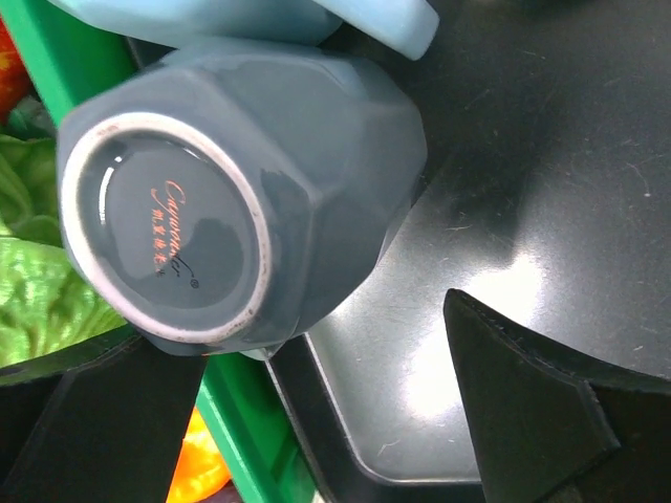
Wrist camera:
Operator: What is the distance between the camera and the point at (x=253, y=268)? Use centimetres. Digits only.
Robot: 7.5
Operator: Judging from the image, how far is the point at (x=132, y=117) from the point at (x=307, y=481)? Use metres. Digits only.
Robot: 0.211
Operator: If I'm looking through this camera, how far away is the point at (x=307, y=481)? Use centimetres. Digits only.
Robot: 22.0
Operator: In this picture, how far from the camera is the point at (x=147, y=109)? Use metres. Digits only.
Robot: 0.071
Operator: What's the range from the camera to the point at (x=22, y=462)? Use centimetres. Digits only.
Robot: 6.4
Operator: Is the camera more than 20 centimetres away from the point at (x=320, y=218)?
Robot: no
